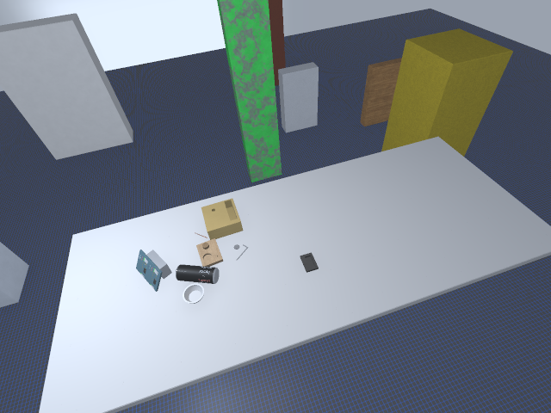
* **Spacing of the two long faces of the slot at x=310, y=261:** 2 centimeters
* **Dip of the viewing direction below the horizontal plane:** 47°
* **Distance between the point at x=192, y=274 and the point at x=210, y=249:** 13 centimeters
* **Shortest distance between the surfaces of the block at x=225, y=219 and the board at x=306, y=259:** 25 centimeters
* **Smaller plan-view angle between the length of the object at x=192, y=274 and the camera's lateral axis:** 8°
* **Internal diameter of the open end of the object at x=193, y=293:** 6 centimeters
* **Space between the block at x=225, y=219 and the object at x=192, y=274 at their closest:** 13 centimeters
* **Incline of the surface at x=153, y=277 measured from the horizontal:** 55°
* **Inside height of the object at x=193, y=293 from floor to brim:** 2 centimeters
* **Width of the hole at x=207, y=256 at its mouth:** 3 centimeters
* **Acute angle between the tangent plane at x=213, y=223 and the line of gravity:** 90°
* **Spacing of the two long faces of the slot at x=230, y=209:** 3 centimeters
